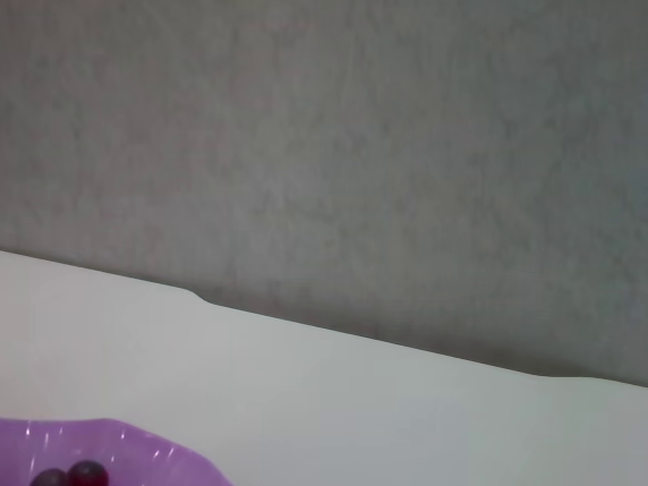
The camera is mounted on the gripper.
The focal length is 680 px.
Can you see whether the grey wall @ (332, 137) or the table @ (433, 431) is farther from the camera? the grey wall
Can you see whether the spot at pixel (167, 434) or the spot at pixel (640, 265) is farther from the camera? the spot at pixel (640, 265)
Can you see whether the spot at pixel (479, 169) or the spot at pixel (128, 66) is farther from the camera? the spot at pixel (128, 66)
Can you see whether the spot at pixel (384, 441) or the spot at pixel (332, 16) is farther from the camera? the spot at pixel (332, 16)
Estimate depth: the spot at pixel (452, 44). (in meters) 0.556m
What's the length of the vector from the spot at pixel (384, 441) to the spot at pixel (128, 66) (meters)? 0.471m
